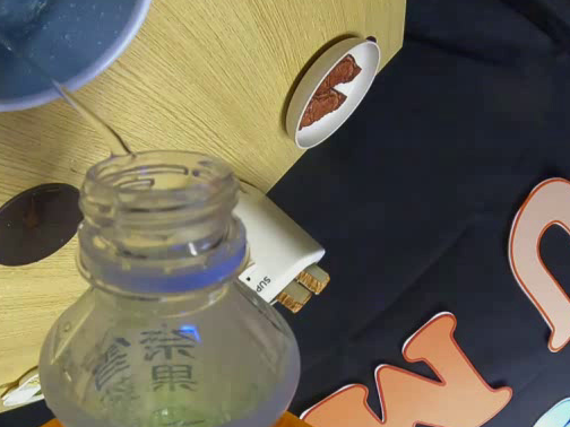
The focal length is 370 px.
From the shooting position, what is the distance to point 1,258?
234 millimetres

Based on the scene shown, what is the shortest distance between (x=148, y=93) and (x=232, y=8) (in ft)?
0.33

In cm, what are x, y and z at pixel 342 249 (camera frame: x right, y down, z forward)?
(10.0, 6.7, 63.1)

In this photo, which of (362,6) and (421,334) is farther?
(421,334)

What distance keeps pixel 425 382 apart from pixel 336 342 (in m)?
0.19

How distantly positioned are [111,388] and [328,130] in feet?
1.75

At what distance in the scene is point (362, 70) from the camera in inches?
18.46

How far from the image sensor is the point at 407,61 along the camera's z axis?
26.80 inches

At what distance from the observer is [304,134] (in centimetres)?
51.4

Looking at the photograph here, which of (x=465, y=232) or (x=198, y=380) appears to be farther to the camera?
(x=465, y=232)

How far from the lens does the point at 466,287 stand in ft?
1.90

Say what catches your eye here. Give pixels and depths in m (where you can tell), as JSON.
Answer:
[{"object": "white cup", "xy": [20, 3]}, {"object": "clear plastic bottle", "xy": [167, 354]}, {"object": "small white dish", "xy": [333, 92], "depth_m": 0.460}, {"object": "dark round coaster", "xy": [31, 224], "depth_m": 0.242}]

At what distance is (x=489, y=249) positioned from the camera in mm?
584

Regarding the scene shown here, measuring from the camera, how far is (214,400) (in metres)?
0.07

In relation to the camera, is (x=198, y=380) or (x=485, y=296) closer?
(x=198, y=380)

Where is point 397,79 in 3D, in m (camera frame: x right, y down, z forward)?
(0.241, -0.302, 0.677)

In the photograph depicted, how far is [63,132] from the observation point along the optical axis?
8.30 inches

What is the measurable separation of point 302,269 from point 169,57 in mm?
318
